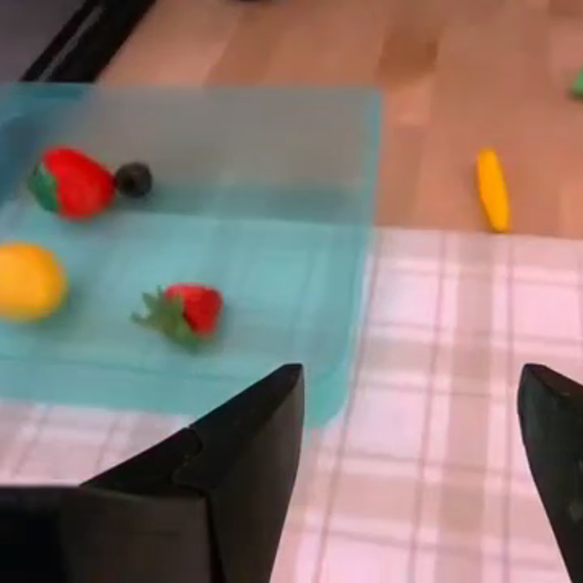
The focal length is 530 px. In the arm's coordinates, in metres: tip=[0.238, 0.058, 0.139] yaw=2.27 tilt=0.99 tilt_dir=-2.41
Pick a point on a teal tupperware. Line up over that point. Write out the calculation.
Teal tupperware: pixel (250, 225)
Where the gripper would land: (412, 543)
Gap right in the image ≈ -0.095 m
Gap up in the image ≈ 0.191 m
Image right, in the arm's axes = (cos(yaw), sin(yaw)) = (cos(2.27), sin(2.27)) = (-0.644, 0.765)
Image up, in the arm's axes = (-sin(yaw), cos(yaw)) = (-0.765, -0.644)
Move = gap right * image right + gap up * image up = -0.095 * (-0.644, 0.765) + 0.191 * (-0.765, -0.644) = (-0.085, -0.196) m
Goal = tip + move = (0.238, 0.058) + (-0.085, -0.196) = (0.153, -0.138) m
Length of the move = sqrt((-0.085)^2 + (-0.196)^2) = 0.214 m
Lined up to begin with (within 0.02 m)? 0.214 >= 0.02, so no
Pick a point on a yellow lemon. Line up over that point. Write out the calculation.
Yellow lemon: pixel (18, 272)
Where the gripper would land: (412, 543)
Gap right in the image ≈ -0.203 m
Gap up in the image ≈ 0.128 m
Image right, in the arm's axes = (cos(yaw), sin(yaw)) = (cos(2.27), sin(2.27)) = (-0.644, 0.765)
Image up, in the arm's axes = (-sin(yaw), cos(yaw)) = (-0.765, -0.644)
Move = gap right * image right + gap up * image up = -0.203 * (-0.644, 0.765) + 0.128 * (-0.765, -0.644) = (0.033, -0.238) m
Goal = tip + move = (0.238, 0.058) + (0.033, -0.238) = (0.271, -0.180) m
Length of the move = sqrt(0.033^2 + (-0.238)^2) = 0.240 m
Lined up to begin with (within 0.02 m)? 0.240 >= 0.02, so no
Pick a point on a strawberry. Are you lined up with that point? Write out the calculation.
Strawberry: pixel (185, 308)
Where the gripper would land: (412, 543)
Gap right in the image ≈ -0.109 m
Gap up in the image ≈ 0.105 m
Image right, in the arm's axes = (cos(yaw), sin(yaw)) = (cos(2.27), sin(2.27)) = (-0.644, 0.765)
Image up, in the arm's axes = (-sin(yaw), cos(yaw)) = (-0.765, -0.644)
Move = gap right * image right + gap up * image up = -0.109 * (-0.644, 0.765) + 0.105 * (-0.765, -0.644) = (-0.010, -0.151) m
Goal = tip + move = (0.238, 0.058) + (-0.010, -0.151) = (0.228, -0.093) m
Length of the move = sqrt((-0.010)^2 + (-0.151)^2) = 0.151 m
Lined up (within 0.02 m)? 0.151 >= 0.02, so no
